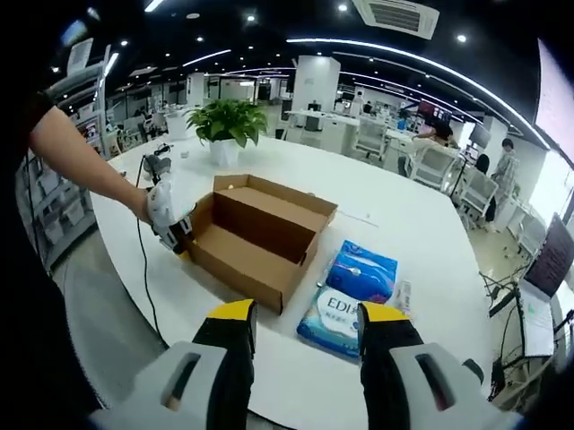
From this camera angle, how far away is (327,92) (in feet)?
15.54

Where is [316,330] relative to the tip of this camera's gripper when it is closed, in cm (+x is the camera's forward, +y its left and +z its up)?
(12.9, -1.1, -11.7)

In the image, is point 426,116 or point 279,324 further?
point 426,116

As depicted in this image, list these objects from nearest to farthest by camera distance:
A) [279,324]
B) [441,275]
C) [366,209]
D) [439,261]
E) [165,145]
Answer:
[279,324] → [441,275] → [439,261] → [366,209] → [165,145]

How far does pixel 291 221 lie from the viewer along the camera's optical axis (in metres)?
0.39

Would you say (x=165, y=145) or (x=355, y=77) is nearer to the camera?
(x=165, y=145)

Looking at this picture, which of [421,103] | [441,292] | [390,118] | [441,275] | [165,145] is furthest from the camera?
[390,118]

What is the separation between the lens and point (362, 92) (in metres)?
5.14

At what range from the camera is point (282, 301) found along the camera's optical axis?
0.918ft

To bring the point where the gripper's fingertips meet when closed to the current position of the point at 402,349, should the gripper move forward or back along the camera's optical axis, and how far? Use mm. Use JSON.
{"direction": "back", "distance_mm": 73}

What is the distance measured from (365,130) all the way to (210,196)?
3.08 m

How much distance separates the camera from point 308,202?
530 mm

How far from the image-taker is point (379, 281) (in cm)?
32.7

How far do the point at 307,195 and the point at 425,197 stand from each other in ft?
2.25

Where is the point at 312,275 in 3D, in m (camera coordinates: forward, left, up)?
(0.397, -0.023, -0.123)

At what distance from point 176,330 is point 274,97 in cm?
661.5

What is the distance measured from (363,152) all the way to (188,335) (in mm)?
3554

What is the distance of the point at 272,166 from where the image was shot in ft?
2.74

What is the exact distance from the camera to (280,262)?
412mm

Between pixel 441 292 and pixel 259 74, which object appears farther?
pixel 259 74

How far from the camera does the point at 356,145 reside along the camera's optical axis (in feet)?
9.91

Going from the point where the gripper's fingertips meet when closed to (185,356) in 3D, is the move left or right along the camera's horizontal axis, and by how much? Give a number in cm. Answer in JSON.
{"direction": "left", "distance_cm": 5.5}

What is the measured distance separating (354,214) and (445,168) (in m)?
2.04

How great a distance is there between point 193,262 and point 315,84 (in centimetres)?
588.4

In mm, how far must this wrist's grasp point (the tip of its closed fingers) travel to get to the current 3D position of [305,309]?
233

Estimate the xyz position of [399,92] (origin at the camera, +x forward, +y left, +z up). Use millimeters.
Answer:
(4717, -3317, 4290)

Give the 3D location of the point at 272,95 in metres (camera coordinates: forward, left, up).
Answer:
(5.274, 0.984, 4.121)
